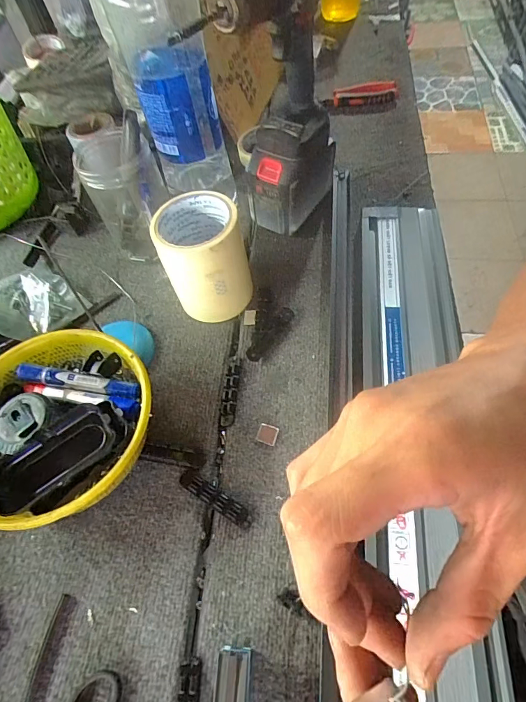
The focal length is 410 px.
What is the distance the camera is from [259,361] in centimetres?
46.1

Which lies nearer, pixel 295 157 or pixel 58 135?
pixel 295 157

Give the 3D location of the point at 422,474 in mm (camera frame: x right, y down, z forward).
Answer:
(47, 37, 121)

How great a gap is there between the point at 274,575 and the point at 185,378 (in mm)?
218

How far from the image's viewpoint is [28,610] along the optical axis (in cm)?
35.6

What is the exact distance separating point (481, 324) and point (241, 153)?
1.45 m

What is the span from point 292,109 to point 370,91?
0.33 m

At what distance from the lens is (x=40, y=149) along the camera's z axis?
63.6cm

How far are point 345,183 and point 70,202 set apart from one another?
40.2 centimetres

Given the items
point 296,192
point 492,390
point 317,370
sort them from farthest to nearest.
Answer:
point 296,192 > point 317,370 > point 492,390

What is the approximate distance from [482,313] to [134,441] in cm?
171.3

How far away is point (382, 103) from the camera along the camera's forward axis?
0.71 metres

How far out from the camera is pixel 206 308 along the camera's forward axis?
18.55 inches

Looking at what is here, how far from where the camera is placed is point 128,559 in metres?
0.37

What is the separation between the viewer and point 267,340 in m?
0.47

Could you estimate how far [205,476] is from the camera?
0.40 meters

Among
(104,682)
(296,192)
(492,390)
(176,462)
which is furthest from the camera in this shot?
(296,192)

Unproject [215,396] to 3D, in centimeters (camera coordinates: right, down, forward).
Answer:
(-5.2, 5.0, 44.7)

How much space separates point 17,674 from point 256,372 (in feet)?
1.09

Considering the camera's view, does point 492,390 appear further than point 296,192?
No

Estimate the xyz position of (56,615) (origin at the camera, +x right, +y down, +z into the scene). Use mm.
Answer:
(-178, 228, 352)

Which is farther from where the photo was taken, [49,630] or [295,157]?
[295,157]

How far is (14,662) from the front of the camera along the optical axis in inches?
13.28
